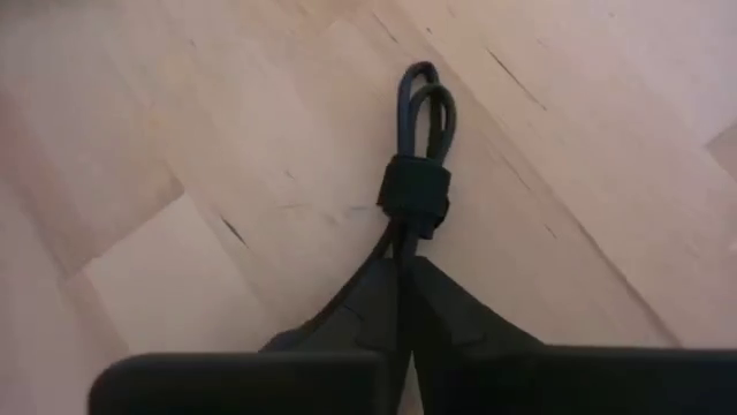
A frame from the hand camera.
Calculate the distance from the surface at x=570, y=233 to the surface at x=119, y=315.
12.1 centimetres
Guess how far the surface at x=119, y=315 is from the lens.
9.6 centimetres
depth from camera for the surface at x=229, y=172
10.1 centimetres
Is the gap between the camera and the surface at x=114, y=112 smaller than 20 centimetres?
yes
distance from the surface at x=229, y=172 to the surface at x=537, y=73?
8.9 centimetres
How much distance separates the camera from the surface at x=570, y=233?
9.9 centimetres
